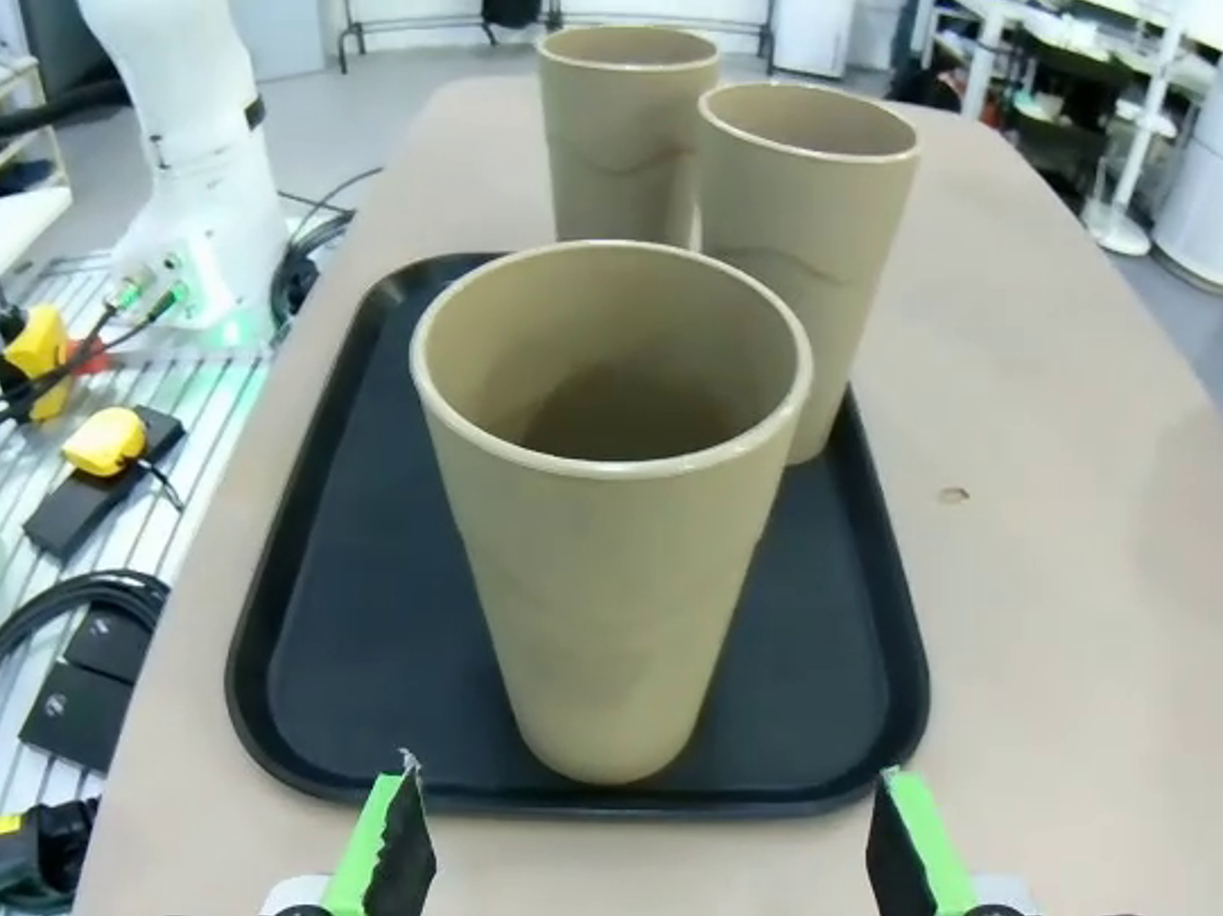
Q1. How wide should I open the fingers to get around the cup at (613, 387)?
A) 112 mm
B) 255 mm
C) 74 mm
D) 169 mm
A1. C

